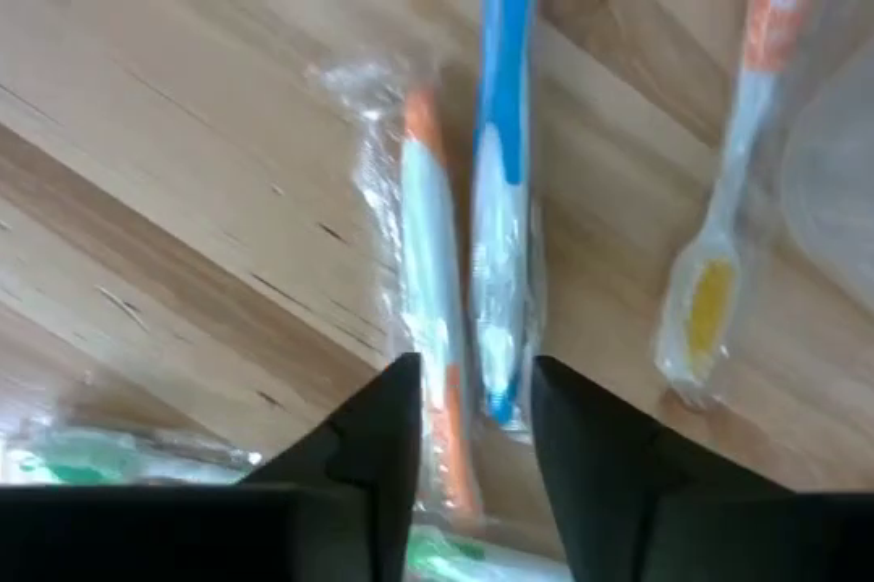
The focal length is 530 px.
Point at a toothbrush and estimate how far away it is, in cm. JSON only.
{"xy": [500, 188], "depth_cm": 11.1}
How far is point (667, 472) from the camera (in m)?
0.062
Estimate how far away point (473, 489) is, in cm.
14.0
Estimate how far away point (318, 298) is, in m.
0.132
